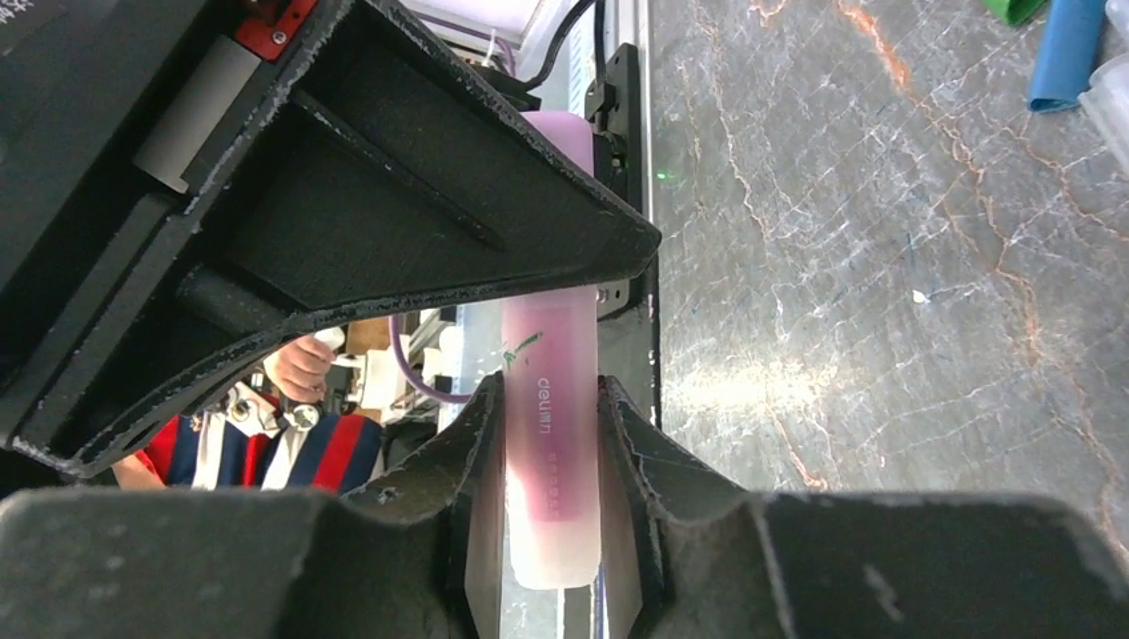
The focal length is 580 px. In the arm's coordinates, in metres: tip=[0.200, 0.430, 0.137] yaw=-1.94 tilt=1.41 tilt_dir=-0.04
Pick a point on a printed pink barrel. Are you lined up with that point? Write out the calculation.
Printed pink barrel: at (547, 332)
Where the gripper would land if it went straight down: (883, 418)
Error right in the image ≈ 0.018 m, ignoring height (the point only appears left of the landing spot because of the viewpoint)
Error up in the image ≈ 0.009 m
Image right, in the arm's axes = (cos(yaw), sin(yaw)) = (cos(-1.94), sin(-1.94)) = (-0.361, -0.933)
Image up, in the arm's axes = (-sin(yaw), cos(yaw)) = (0.933, -0.361)
Move = error right × image right + error up × image up = 0.018 × (-0.361, -0.933) + 0.009 × (0.933, -0.361) = (0.002, -0.020) m
Goal = tip + move = (0.200, 0.430) + (0.002, -0.020) = (0.202, 0.410) m
Distance to move = √(0.002² + (-0.020)²) = 0.02010 m
Lined up (within 0.02 m)? 0.02010 ≥ 0.02, so no
